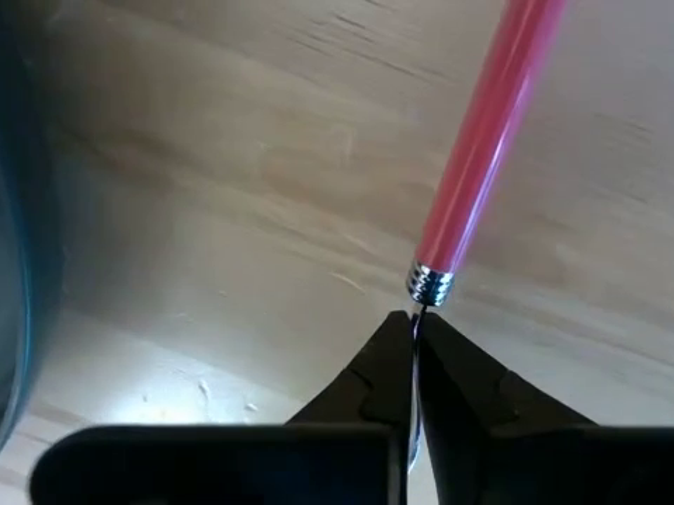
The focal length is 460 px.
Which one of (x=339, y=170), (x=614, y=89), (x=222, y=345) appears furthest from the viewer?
(x=222, y=345)

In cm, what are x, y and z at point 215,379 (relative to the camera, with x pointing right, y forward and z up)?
(-3.7, 14.3, -3.9)

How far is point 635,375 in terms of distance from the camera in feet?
0.36

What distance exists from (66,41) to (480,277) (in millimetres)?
114

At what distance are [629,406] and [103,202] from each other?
0.15 m

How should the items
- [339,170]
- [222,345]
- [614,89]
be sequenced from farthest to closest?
[222,345], [339,170], [614,89]

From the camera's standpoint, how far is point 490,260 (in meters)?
0.11

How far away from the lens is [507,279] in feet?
0.36

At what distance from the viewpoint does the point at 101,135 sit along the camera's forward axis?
12.0 cm

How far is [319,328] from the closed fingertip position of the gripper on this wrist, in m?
0.03

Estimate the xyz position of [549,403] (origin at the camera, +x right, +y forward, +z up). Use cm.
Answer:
(3.0, 6.1, -2.1)

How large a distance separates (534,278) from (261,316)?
7.4 cm

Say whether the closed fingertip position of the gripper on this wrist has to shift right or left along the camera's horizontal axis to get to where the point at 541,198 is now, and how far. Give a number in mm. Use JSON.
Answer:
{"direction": "right", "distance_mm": 26}

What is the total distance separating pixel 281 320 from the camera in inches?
5.08

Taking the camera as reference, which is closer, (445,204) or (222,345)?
(445,204)

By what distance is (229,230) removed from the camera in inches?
4.79

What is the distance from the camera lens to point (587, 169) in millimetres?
95

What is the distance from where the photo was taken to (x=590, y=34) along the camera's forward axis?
85 mm

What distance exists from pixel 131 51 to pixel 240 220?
0.05 m

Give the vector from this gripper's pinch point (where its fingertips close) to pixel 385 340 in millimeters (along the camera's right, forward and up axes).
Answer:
(-11, -21, 3)

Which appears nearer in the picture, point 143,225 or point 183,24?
point 183,24

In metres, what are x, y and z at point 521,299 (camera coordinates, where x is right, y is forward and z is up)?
(0.046, 0.109, -0.012)

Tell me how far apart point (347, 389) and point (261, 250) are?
0.205 feet

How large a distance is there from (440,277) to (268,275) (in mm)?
46

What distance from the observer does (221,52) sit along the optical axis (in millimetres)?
105

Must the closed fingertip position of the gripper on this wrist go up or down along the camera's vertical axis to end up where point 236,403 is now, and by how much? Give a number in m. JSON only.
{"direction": "down", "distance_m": 0.027}

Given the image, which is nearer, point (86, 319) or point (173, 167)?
point (173, 167)
